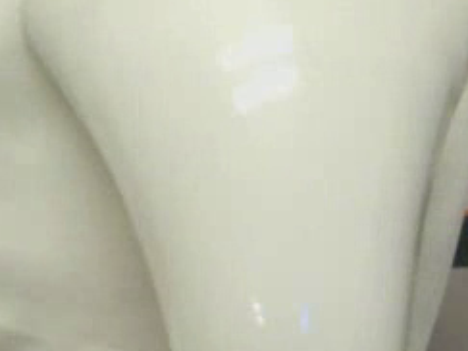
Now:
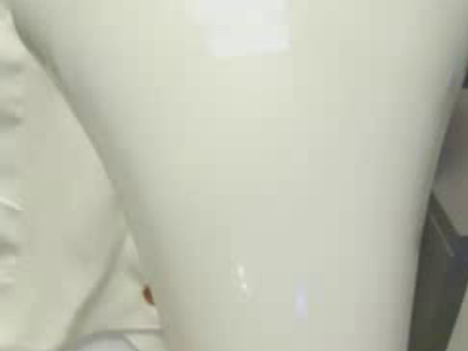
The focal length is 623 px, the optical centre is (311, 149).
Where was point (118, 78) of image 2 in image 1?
moved
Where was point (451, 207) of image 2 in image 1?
out of view
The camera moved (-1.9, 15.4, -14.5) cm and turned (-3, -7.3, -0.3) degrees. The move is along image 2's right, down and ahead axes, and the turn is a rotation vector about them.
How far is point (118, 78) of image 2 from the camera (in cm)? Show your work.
Same point in image 1: it moved, so can't triangulate
Depth ≈ 10.4 cm
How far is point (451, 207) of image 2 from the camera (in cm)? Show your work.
Same point in image 1: out of view, so can't triangulate
Depth ≈ 36.5 cm
